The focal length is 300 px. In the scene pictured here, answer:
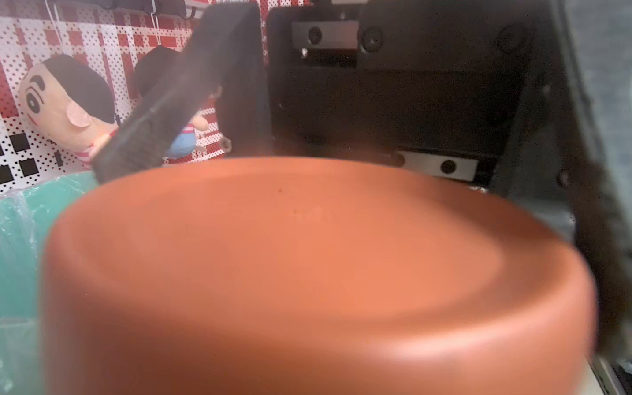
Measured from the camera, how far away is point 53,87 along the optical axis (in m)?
0.339

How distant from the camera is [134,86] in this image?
54.1 centimetres

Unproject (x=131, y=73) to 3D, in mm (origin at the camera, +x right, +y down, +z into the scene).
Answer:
(-338, -211, 533)

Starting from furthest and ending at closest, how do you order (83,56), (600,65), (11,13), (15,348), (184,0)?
(184,0) → (83,56) → (11,13) → (15,348) → (600,65)

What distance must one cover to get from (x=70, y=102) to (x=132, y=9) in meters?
0.220

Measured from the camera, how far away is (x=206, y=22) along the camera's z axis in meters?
0.095

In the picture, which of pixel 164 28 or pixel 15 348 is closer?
pixel 15 348

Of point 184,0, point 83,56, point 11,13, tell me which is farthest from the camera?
point 184,0

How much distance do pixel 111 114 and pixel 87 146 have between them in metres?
0.052

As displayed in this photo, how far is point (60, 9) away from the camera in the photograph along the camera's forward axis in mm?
416

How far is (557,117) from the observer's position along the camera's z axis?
0.217 feet

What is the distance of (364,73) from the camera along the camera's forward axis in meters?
0.111

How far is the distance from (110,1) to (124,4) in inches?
0.94

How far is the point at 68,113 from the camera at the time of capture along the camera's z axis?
13.64 inches

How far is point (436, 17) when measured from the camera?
94 mm

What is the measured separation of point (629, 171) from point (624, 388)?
1.631ft

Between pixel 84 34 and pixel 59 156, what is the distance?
18.2 cm

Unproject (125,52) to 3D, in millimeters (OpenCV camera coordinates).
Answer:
(-338, -241, 516)

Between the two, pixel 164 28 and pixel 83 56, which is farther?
pixel 164 28

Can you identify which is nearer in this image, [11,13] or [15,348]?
[15,348]

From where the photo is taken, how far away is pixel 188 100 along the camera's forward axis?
76 mm

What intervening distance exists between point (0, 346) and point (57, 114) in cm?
32.7

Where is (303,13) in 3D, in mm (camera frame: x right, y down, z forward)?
(-5, -66, 116)
